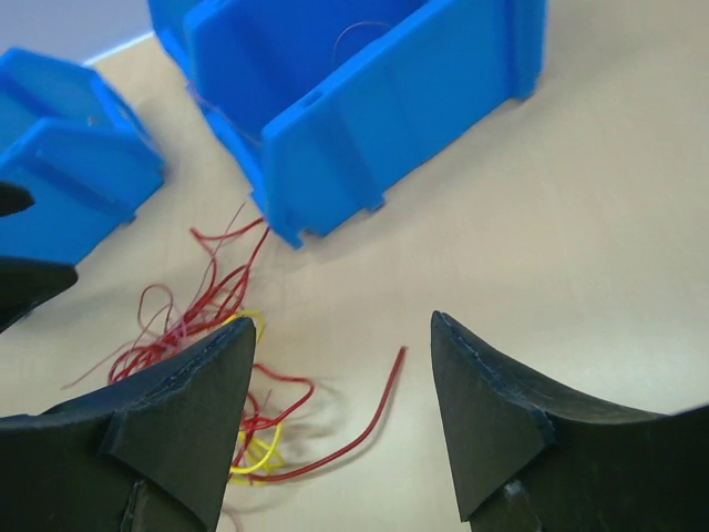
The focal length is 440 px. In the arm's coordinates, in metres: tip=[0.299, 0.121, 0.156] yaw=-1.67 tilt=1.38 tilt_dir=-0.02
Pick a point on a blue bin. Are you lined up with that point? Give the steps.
Blue bin: pixel (78, 149)
Where the gripper would land if it went straight down: (431, 400)
Offset right in the image: about -0.245 m
Offset up in the image: about 0.196 m
Image right, in the arm's axes = (cos(yaw), sin(yaw)) = (cos(-1.67), sin(-1.67)) = (-0.099, -0.995)
Image up, in the arm's axes = (-sin(yaw), cos(yaw)) = (0.995, -0.099)
Move = offset right * image right + offset up * image up = -0.245 * (-0.099, -0.995) + 0.196 * (0.995, -0.099) = (0.219, 0.224) m
Target = tip + move = (0.299, 0.121) + (0.219, 0.224) = (0.518, 0.345) m
Distance to move = sqrt(0.219^2 + 0.224^2) = 0.313 m
Lined up (within 0.02 m)? 0.313 >= 0.02, so no
